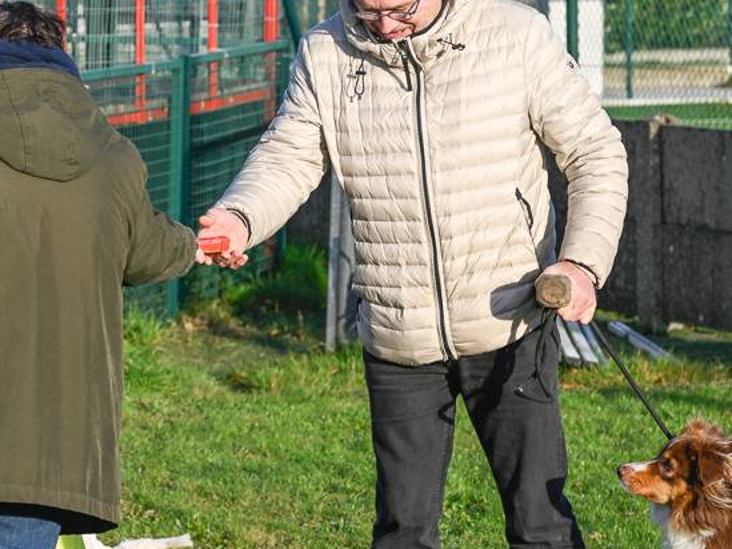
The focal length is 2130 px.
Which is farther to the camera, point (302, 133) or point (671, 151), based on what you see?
point (671, 151)

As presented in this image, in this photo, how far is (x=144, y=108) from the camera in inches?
453

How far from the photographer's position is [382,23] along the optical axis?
190 inches

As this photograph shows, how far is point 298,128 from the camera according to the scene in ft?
16.7

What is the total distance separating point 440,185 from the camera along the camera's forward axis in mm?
4901

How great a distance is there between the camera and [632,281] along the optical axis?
37.8 feet

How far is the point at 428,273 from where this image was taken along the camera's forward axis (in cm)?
493

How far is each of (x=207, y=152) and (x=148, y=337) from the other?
221 cm

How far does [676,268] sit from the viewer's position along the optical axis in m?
11.1

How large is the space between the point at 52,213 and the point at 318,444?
464 cm

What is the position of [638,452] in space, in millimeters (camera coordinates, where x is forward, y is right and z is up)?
(8109, 1011, -663)

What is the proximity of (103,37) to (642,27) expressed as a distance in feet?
44.1

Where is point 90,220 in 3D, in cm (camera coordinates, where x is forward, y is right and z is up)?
(390, -51, 10)

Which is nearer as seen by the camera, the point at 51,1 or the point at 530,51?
the point at 530,51

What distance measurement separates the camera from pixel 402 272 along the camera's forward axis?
4.96 m

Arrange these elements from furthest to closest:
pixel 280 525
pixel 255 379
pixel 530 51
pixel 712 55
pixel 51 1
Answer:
1. pixel 712 55
2. pixel 51 1
3. pixel 255 379
4. pixel 280 525
5. pixel 530 51

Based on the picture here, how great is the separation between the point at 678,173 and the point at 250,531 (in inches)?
183

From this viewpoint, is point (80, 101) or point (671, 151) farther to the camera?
point (671, 151)

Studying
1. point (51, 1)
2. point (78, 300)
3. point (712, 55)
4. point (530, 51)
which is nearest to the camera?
point (78, 300)

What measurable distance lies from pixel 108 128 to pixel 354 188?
3.65 feet

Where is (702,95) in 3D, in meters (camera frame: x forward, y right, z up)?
(24.00, 3.72, 2.00)

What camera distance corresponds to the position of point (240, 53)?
12.8 metres

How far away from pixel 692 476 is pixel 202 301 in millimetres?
7040
